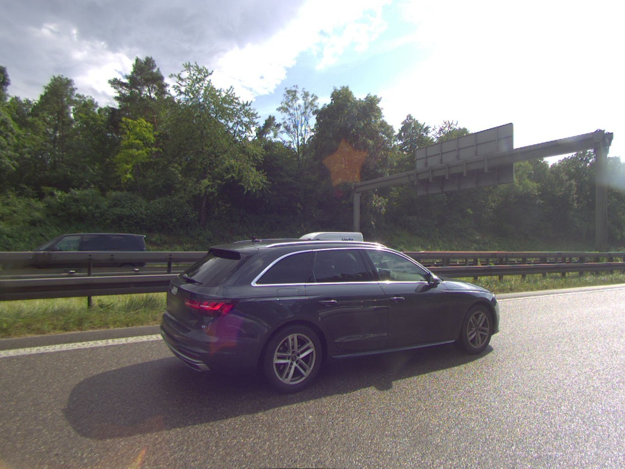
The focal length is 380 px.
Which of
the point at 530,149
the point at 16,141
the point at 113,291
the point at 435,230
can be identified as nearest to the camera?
the point at 113,291

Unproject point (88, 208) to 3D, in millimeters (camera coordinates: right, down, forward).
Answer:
(-17225, -1872, 29033)

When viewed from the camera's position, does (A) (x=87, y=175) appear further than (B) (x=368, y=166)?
No

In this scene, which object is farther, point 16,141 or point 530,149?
point 16,141

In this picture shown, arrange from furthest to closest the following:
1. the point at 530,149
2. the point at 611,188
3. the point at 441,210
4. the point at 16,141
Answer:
the point at 611,188 → the point at 441,210 → the point at 16,141 → the point at 530,149

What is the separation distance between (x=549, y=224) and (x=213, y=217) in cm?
5585

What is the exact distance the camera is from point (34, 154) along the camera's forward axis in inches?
1415

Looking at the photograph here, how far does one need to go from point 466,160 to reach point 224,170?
19.5 metres

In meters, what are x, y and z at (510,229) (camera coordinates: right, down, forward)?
(30.61, -0.71, 60.43)

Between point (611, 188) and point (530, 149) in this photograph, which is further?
point (611, 188)

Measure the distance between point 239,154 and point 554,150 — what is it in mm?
24644

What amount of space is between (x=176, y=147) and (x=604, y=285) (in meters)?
33.7

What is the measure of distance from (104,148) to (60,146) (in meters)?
8.14

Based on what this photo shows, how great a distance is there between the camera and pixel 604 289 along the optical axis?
11926 mm

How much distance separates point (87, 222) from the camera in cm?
2888

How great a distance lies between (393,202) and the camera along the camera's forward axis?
53973mm

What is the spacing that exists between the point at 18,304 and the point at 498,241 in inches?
2249

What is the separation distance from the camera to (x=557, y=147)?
2055 centimetres

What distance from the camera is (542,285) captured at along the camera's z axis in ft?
41.5

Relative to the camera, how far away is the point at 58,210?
92.0 ft

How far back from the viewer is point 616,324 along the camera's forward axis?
704 cm

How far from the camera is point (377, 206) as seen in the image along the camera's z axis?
4750 centimetres

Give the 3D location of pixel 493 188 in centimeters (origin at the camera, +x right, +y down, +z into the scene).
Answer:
(2700, -667, 5838)
